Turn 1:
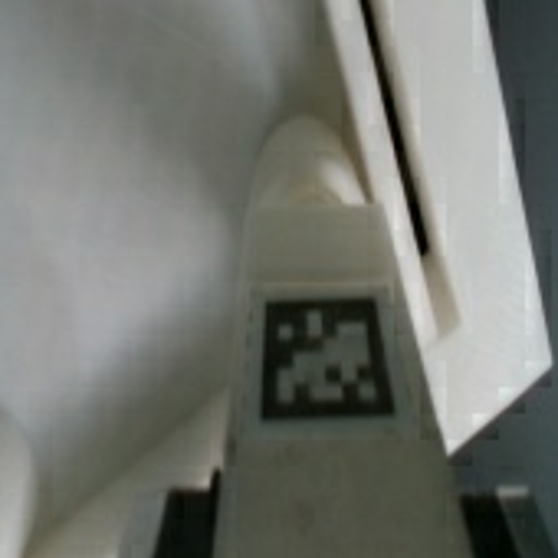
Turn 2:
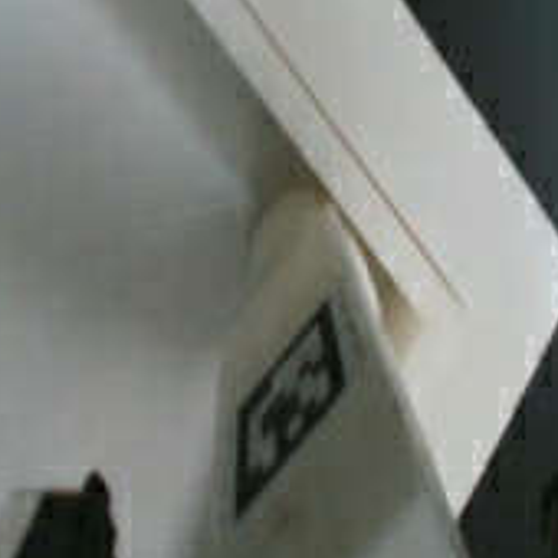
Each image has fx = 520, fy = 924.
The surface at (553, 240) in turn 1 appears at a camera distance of 164 millimetres.
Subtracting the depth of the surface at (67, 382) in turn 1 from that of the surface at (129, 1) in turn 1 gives -25 millimetres.
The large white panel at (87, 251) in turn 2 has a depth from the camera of 144 millimetres.
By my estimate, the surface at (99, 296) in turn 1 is 161 millimetres from the camera.
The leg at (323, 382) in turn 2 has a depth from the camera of 81 millimetres.
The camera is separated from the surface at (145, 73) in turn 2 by 136 millimetres.
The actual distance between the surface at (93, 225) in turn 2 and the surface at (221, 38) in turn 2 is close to 55 millimetres.
